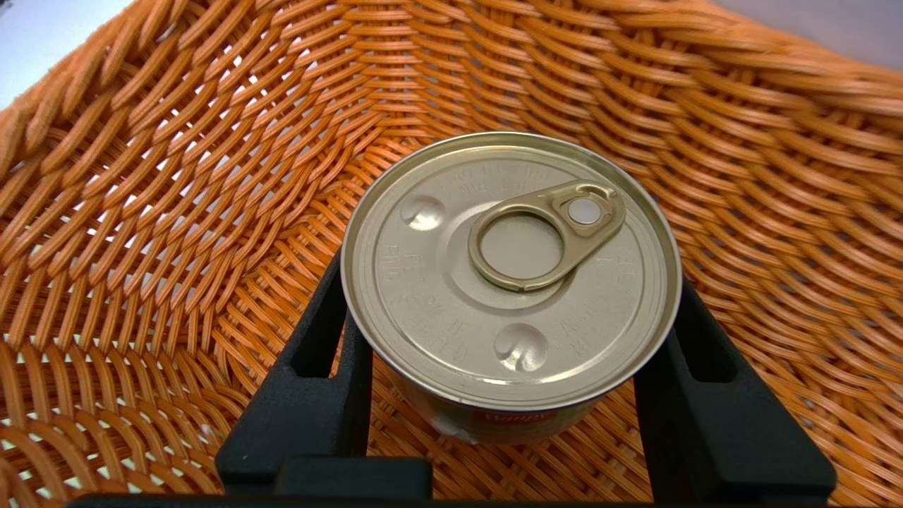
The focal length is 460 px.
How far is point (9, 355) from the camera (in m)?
0.126
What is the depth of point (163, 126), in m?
0.143
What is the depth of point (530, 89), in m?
0.148
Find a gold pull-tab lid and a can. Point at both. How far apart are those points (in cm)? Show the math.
Gold pull-tab lid: pixel (578, 205), depth ≈ 9.5 cm
Can: pixel (512, 256), depth ≈ 9.2 cm
Gap across the image ≈ 1.8 cm
Depth gap = 9.5 - 9.2 = 0.3 cm
Distance = √(gap across the image² + depth gap²) = √(1.8² + 0.3²) = 1.8 cm
